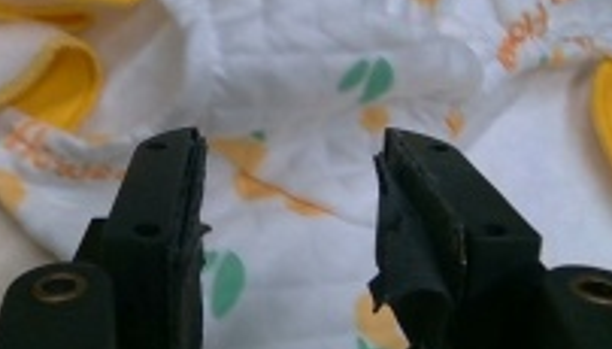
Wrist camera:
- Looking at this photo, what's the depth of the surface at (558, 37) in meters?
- 0.195 meters.
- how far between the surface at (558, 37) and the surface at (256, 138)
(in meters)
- 0.099 meters.
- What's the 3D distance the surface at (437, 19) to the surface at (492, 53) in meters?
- 0.020 meters.
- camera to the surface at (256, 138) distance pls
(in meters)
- 0.153 meters.
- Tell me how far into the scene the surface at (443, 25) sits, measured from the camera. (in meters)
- 0.171 meters.
